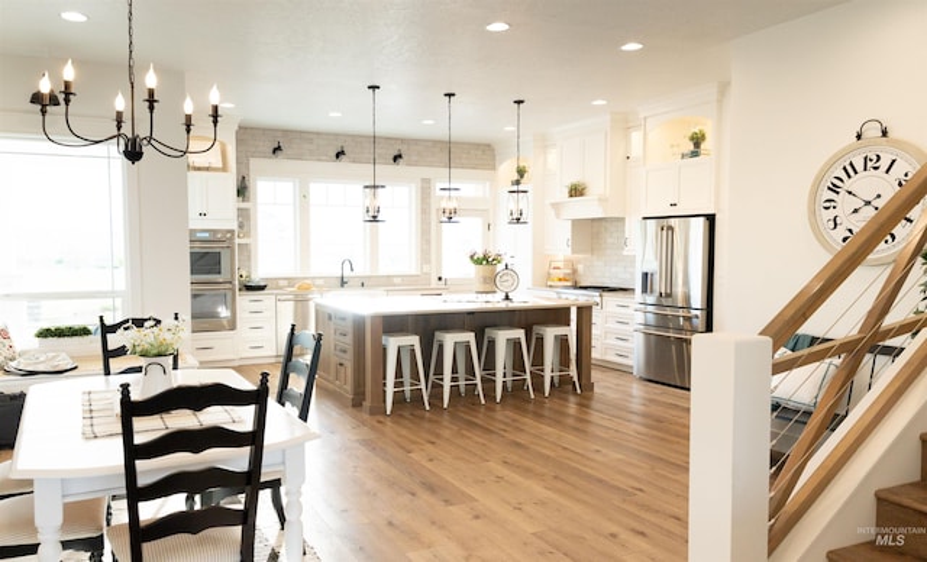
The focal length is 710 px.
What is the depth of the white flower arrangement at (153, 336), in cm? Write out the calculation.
Edge pixels: (123, 342), (185, 334)
Physical size ≈ 25.5 cm
Apparent size = √((185 - 123)² + (342 - 334)²) = 63 px
Depth = focal length × physical size / apparent size = 710 × 25.5 / 63 = 287.4 cm
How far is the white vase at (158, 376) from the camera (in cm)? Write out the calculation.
Edge pixels: (147, 357), (147, 398)
Physical size ≈ 16.6 cm
Apparent size = 398 - 357 = 41 px
Depth = focal length × physical size / apparent size = 710 × 16.6 / 41 = 287.5 cm
